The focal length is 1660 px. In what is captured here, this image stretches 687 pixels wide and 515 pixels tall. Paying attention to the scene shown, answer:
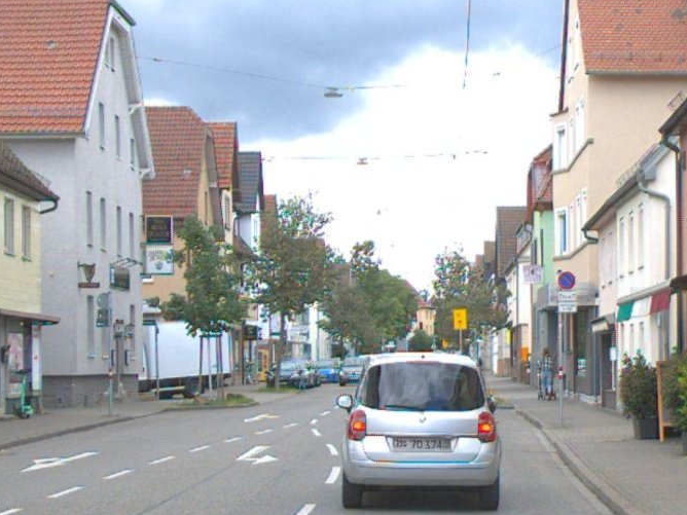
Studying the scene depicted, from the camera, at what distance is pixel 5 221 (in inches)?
1687

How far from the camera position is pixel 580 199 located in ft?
183

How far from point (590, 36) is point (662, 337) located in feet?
64.6

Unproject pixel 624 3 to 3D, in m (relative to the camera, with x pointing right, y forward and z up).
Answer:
(9.26, 54.59, 7.96)

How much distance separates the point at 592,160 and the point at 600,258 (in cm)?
475

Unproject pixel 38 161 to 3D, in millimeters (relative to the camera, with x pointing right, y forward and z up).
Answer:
(-9216, 51469, 2722)

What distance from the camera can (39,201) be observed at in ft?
153

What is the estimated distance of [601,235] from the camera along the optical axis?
48472mm

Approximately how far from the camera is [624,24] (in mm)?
53727

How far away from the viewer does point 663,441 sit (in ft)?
93.6

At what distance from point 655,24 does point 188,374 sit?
81.0 ft

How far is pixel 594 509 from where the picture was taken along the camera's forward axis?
17495 mm

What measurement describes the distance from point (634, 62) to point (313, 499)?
36.3 metres

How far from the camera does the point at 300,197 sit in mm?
79848

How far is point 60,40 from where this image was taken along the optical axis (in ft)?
179

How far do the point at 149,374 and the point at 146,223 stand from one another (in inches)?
274

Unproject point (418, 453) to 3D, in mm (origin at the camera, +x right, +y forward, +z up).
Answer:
(741, 16349, -1848)
